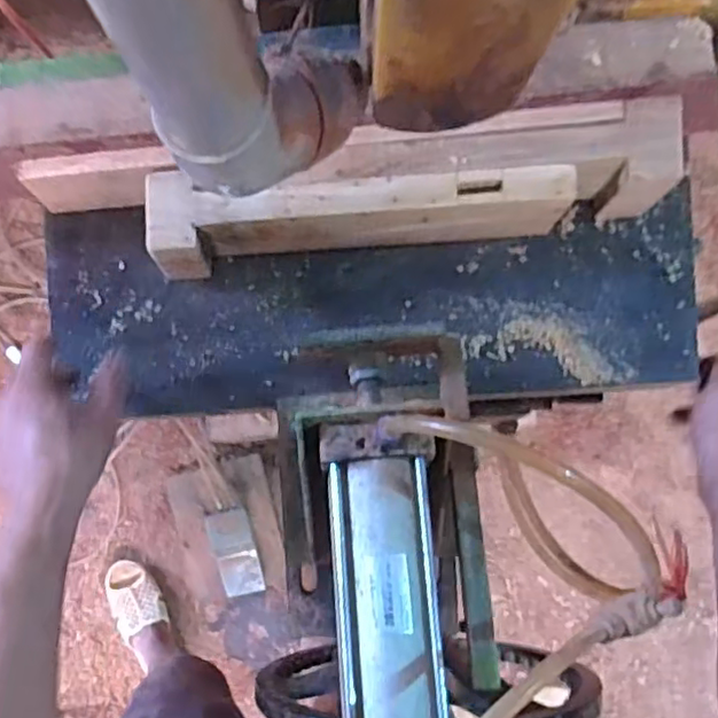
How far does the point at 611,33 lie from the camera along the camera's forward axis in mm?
553

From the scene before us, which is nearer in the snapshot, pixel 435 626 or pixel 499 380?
pixel 435 626

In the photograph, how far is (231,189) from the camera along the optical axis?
31.4cm

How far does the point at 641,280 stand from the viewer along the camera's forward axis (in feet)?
2.041

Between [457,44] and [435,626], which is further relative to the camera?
[435,626]

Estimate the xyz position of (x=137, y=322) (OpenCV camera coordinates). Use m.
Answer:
(-0.191, -0.028, 0.595)

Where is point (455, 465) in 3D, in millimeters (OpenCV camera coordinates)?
(64, 76, 492)

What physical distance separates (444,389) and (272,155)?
0.845ft

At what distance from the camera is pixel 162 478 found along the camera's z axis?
4.192 feet

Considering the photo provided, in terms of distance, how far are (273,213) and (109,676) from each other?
1.041m

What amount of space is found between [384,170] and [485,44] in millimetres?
262

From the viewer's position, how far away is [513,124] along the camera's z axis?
56.2 centimetres

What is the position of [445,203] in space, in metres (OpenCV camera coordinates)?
(0.056, -0.104, 0.549)

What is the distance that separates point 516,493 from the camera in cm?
70.7

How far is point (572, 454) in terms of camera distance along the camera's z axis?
1320 millimetres

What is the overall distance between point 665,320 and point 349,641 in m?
0.367

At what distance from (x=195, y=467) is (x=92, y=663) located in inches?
16.76

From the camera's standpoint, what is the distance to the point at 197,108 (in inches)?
10.30

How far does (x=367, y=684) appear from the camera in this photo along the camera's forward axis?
41.5 centimetres

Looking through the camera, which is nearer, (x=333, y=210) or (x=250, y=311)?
(x=333, y=210)

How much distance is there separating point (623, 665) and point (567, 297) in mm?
915

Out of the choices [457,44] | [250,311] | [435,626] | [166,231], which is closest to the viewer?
[457,44]

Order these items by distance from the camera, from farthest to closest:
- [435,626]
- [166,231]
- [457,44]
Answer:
1. [166,231]
2. [435,626]
3. [457,44]
